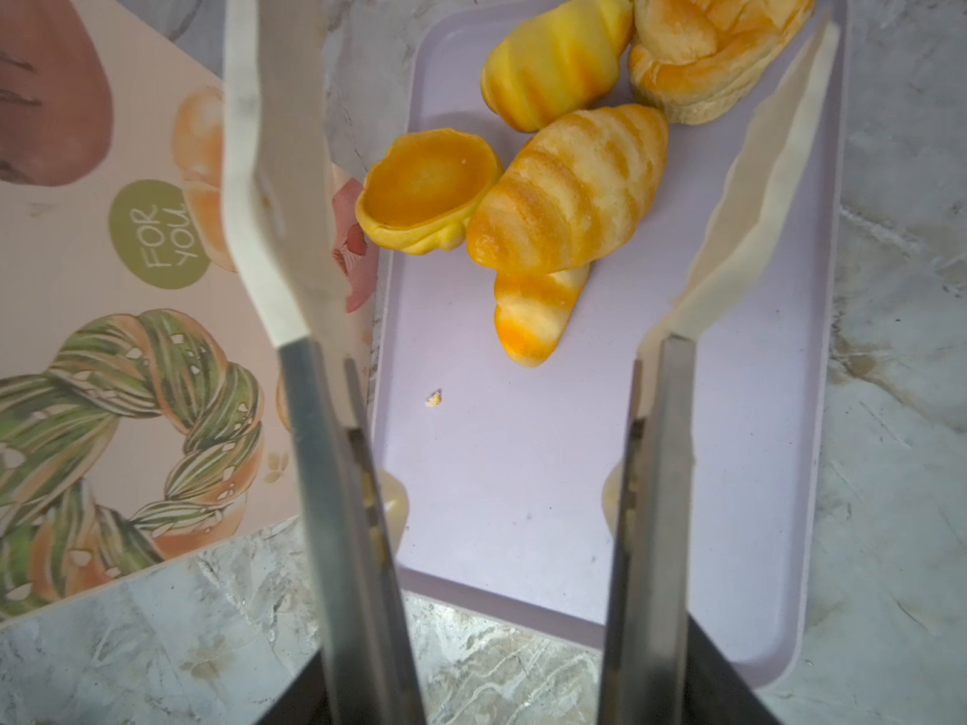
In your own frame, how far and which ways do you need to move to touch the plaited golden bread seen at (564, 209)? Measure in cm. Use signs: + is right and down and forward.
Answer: [+2.5, -6.0, +13.9]
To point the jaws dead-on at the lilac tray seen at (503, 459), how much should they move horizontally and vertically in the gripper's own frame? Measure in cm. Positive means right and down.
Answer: [-0.6, +8.9]
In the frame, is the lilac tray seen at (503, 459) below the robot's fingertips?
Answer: no
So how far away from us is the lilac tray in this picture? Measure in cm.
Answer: 26.9
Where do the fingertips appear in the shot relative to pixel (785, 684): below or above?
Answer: above
